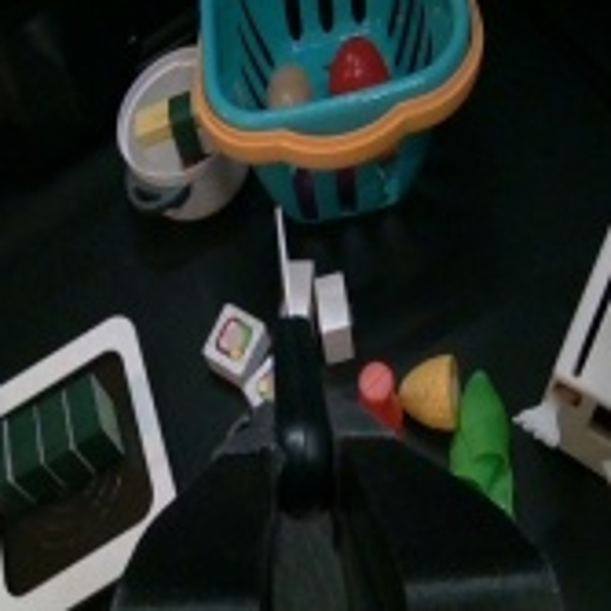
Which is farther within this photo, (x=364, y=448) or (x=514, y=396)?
(x=514, y=396)

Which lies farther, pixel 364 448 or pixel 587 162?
pixel 587 162

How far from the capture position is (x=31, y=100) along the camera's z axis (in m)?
0.524

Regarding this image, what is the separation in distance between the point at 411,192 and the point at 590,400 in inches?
8.47

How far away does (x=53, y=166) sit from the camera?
0.565 meters

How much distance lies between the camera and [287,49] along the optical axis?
0.556m

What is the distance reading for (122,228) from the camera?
51.6 centimetres

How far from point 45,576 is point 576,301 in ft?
1.278

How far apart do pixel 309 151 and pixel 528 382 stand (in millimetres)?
188

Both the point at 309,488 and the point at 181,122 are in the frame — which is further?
the point at 181,122

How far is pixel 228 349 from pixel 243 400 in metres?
0.030

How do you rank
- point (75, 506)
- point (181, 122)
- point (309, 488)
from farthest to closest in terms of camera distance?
point (181, 122)
point (75, 506)
point (309, 488)

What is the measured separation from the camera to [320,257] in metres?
0.466

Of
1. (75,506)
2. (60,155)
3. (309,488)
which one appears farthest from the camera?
(60,155)

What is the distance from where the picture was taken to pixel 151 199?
0.459m

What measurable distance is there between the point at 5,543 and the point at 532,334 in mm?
381

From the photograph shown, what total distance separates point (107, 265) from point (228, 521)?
0.445m

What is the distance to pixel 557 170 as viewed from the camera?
1.534 feet

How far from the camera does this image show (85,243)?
1.692 ft

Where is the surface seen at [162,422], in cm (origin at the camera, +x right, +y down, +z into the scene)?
(-10.6, 6.5, 41.9)

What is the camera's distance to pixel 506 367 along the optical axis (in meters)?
0.401

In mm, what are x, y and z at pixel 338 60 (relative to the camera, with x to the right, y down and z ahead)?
(26, -147, 474)

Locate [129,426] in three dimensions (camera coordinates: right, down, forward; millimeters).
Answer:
(-124, 64, 395)
